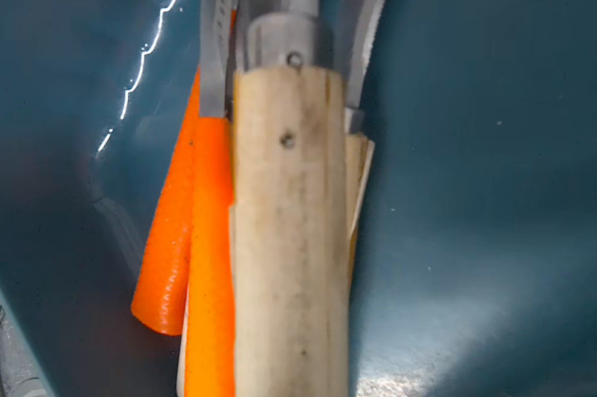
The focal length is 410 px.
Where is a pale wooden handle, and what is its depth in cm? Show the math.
Location: (292, 200)
Edge pixels: (235, 313), (346, 313)
Size in the image = 346 - 235 = 111 px
Actual size ≈ 2.0 cm
Distance = focal length · actual size / size in the image = 410 · 2.0 / 111 = 7.4 cm
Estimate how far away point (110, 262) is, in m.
0.215
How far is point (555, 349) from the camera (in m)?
0.130
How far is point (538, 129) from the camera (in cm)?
12.0
